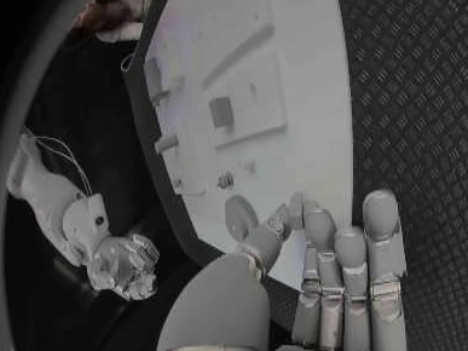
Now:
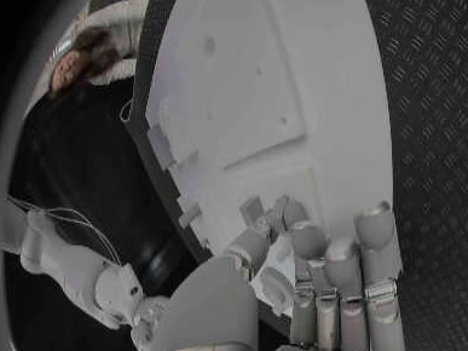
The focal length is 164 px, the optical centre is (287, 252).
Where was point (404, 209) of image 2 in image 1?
[361, 84]
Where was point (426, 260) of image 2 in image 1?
[392, 141]
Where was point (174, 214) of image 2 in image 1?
[155, 169]
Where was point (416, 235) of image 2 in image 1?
[377, 110]
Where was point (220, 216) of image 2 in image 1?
[195, 143]
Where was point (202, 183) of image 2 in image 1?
[184, 112]
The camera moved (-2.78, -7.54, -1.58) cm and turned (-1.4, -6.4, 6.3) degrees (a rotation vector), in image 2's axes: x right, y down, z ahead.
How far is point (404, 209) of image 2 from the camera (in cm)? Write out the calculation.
Same point in image 1: (361, 84)
Lens distortion: too large to triangulate
Estimated depth: about 8.9 cm
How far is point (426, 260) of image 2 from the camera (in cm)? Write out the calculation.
Same point in image 1: (392, 141)
Lens distortion: too large to triangulate
Estimated depth: about 9.4 cm
